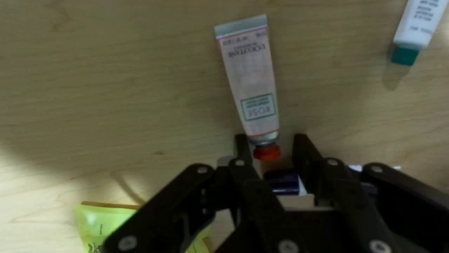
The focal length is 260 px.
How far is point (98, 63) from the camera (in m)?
0.154
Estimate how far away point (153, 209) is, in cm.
9.4
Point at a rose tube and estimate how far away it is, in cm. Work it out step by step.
Pixel: (249, 77)
Edges: (239, 20), (271, 159)
Span in the image = sqrt((271 - 239)**2 + (159 - 20)**2) = 143 px
True span ~ 8.7 cm
Depth = focal length * true span / span in the image = 260 * 8.7 / 143 = 15.8 cm
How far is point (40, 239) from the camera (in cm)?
20.4
